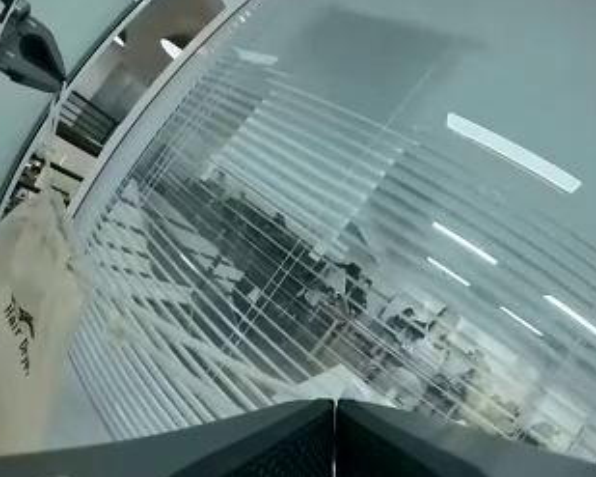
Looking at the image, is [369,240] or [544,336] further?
[369,240]

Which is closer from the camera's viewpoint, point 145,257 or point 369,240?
point 369,240

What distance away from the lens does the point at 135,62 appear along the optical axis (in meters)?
2.172

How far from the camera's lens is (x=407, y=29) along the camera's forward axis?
478 mm

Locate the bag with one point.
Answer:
(18, 308)

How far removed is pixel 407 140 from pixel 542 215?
0.716 ft

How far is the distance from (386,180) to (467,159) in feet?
0.391

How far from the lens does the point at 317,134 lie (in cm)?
47.8

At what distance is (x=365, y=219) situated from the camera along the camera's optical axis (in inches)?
15.56

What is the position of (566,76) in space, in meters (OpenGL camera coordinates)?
(0.422, 0.278, -0.326)

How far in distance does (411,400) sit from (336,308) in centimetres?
14.9

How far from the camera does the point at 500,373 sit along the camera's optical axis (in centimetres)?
25.9

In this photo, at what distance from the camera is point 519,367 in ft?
0.825

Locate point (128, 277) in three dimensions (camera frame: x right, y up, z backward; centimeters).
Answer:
(-33.4, -7.1, -53.9)

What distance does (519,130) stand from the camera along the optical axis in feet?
1.108

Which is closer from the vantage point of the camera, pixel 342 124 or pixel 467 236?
pixel 467 236

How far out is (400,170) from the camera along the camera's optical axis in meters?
0.397

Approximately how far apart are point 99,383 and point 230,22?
0.822 metres
